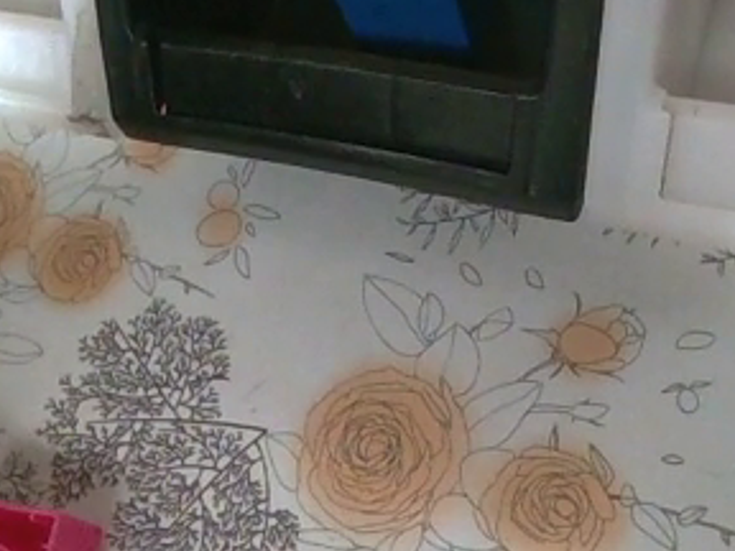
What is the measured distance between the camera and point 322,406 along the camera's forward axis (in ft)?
0.787

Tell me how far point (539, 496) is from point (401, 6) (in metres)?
0.121

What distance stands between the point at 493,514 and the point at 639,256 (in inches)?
2.70

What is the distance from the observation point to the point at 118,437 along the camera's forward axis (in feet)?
0.830

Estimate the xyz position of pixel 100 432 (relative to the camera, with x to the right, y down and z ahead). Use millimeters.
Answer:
(-68, 40, 255)

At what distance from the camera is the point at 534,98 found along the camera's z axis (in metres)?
0.202

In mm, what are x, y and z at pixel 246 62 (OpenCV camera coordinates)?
(-28, -49, 231)

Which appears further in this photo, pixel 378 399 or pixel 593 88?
pixel 378 399

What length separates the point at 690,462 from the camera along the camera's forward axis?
21.0 cm

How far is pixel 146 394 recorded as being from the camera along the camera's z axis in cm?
25.6

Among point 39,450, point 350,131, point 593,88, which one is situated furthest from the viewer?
point 39,450

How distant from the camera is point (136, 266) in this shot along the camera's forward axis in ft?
0.895

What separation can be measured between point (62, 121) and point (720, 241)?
6.56 inches

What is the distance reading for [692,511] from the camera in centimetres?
20.6

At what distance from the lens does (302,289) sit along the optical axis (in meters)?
0.254

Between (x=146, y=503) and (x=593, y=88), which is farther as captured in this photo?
(x=146, y=503)

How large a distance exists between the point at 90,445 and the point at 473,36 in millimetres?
143

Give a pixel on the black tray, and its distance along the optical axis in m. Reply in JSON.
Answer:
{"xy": [325, 105], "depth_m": 0.227}
